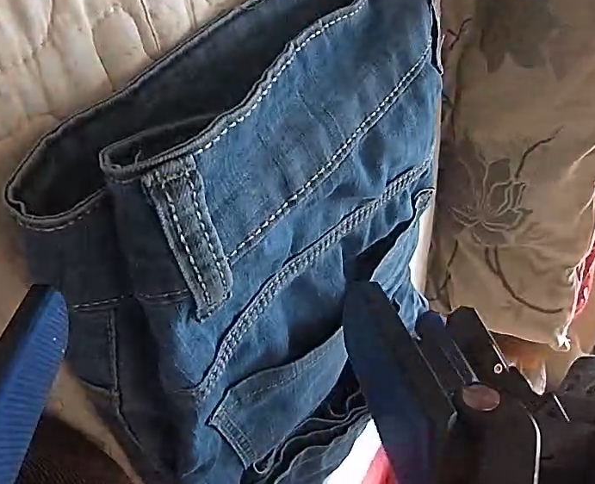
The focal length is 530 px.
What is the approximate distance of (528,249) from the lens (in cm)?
69.9

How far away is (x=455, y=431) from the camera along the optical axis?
0.081 m

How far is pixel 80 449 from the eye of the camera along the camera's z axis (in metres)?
0.186

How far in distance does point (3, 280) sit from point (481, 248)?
68.5cm

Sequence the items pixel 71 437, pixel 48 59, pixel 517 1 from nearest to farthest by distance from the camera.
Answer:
pixel 48 59, pixel 71 437, pixel 517 1

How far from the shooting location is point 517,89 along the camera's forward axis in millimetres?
552

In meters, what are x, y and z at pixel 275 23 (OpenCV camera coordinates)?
(-0.006, -0.067, 0.154)

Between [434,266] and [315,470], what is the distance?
0.538 metres

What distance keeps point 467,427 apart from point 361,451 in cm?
61.3

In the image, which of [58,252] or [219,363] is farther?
[219,363]

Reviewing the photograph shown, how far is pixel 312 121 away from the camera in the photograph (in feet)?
0.494

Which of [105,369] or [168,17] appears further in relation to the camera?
[105,369]

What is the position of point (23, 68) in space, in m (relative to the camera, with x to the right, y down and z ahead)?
(-0.063, -0.039, 0.106)

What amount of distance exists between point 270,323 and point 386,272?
7.8cm

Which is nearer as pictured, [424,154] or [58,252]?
[58,252]

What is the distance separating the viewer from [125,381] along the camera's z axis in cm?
15.6

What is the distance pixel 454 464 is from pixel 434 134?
0.535 feet

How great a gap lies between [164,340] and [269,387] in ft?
0.276

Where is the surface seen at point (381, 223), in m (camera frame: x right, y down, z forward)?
(0.034, -0.007, 0.217)

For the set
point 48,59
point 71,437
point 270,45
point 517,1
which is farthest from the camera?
point 517,1

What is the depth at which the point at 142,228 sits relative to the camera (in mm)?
112

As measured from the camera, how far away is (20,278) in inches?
5.42

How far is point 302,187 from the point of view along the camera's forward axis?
15.1 cm
